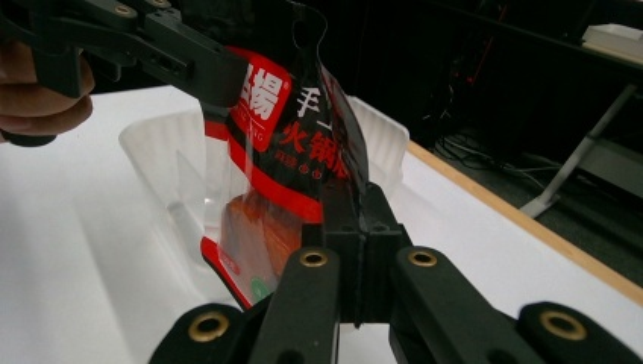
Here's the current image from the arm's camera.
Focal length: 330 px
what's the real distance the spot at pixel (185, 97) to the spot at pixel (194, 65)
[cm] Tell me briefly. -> Looks like 41.1 cm.
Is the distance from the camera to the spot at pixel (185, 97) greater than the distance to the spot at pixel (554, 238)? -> Yes
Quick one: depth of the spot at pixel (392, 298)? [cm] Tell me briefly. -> I'd estimate 7.6 cm.
